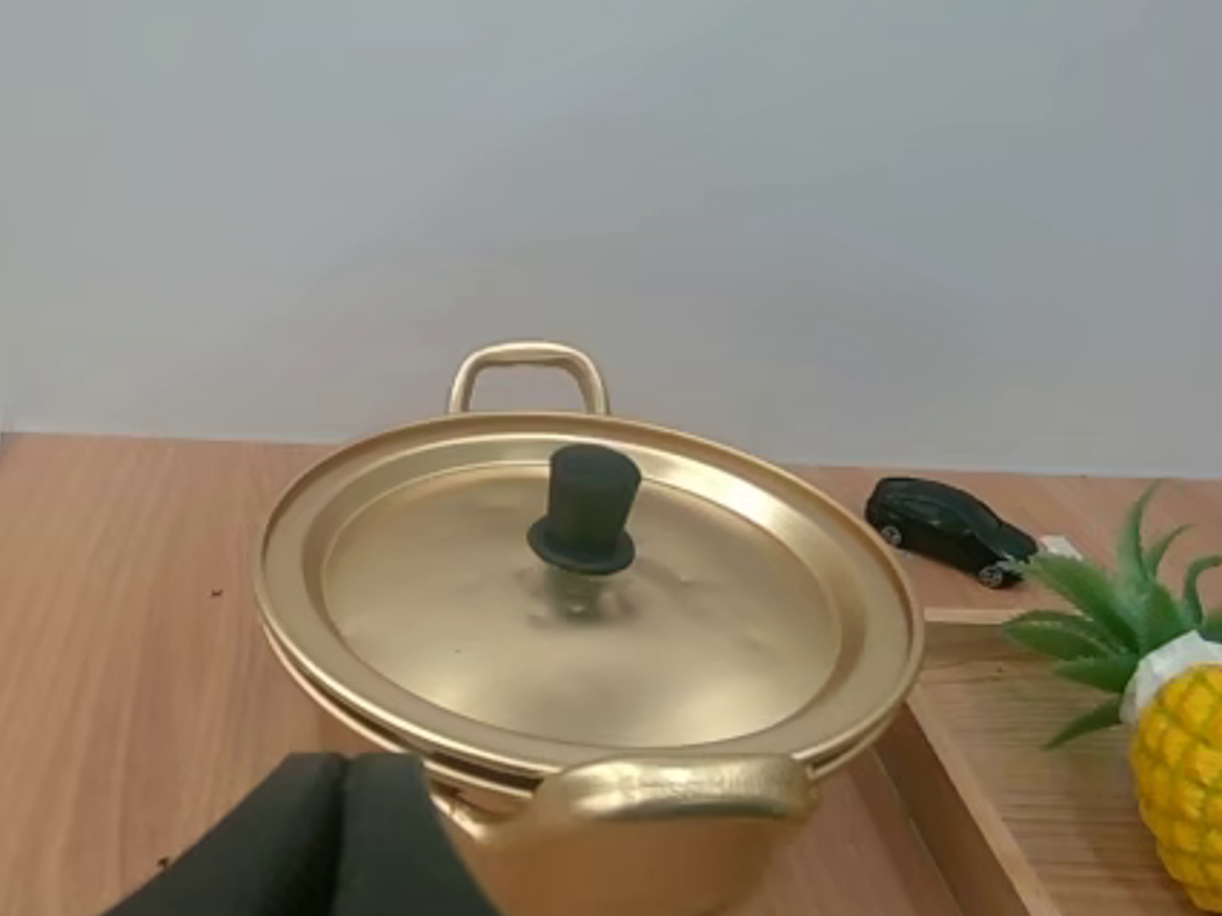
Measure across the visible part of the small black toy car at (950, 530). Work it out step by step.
Physical span: about 3.0 cm
Edges: (937, 561), (967, 492)
Span in pixels = sqrt((967 - 937)^2 + (561 - 492)^2) = 75 px
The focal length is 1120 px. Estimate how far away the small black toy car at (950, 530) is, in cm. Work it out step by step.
Distance from the camera = focal length * physical span / span in pixels = 1120 * 3.0 / 75 = 44.8 cm
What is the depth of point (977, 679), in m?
0.367
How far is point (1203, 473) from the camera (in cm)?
53.5
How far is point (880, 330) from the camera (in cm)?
48.5
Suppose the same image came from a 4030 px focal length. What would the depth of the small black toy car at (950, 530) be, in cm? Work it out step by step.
Distance from the camera = focal length * physical span / span in pixels = 4030 * 3.0 / 75 = 161.2 cm
